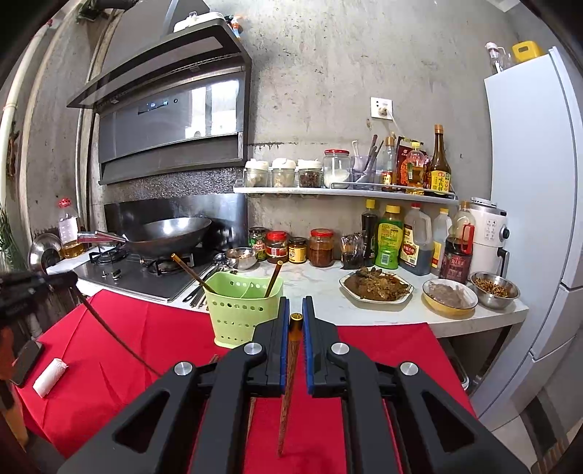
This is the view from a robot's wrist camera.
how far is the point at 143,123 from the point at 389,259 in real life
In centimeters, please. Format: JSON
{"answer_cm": 123.4}
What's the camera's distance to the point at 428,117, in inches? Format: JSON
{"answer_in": 26.6}
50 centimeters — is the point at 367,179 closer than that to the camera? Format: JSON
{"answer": false}
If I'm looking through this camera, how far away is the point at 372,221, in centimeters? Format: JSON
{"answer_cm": 80.3}
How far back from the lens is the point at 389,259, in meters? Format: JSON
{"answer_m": 0.806}
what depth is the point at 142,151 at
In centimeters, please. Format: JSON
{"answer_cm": 79.8}
